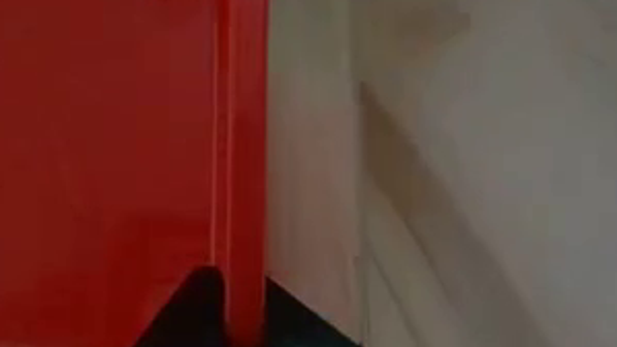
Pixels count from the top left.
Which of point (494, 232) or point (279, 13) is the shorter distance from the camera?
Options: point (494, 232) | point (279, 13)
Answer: point (279, 13)
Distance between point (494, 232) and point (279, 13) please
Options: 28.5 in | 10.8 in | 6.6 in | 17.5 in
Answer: 6.6 in
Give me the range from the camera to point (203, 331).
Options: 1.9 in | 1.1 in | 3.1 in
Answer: 3.1 in
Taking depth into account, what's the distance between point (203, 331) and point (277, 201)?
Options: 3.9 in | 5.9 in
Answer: 5.9 in
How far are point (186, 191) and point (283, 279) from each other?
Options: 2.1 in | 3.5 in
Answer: 2.1 in
